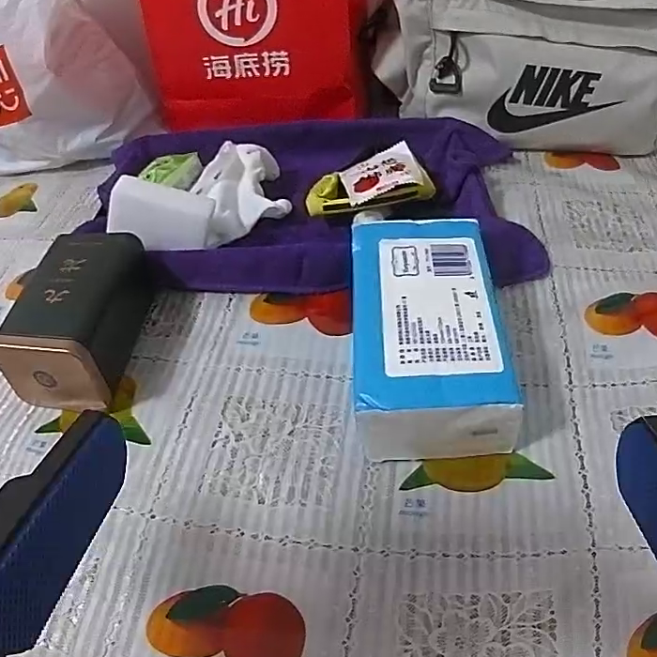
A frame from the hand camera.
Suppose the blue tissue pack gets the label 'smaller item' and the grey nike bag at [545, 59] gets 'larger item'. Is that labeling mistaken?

No

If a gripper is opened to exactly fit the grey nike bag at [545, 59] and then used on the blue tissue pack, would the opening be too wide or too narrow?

Too wide

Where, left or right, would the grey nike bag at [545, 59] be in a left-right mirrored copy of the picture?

Left

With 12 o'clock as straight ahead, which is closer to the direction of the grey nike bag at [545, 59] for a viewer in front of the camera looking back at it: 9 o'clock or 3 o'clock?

9 o'clock

